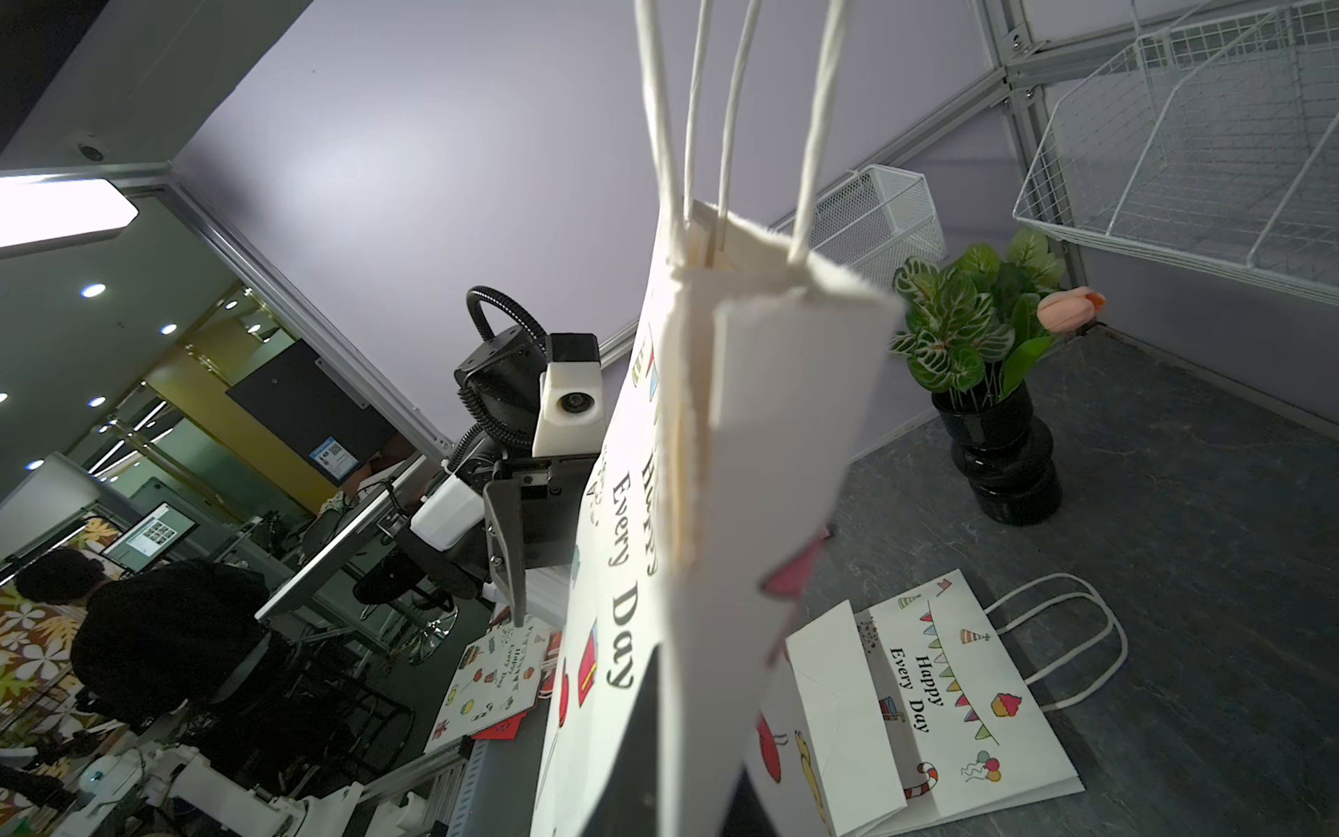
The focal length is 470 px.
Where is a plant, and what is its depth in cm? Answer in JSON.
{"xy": [973, 341], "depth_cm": 45.8}
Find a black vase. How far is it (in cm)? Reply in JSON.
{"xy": [1001, 437], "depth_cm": 52.0}
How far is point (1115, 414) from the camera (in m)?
0.599
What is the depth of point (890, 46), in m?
0.604
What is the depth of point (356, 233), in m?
0.697
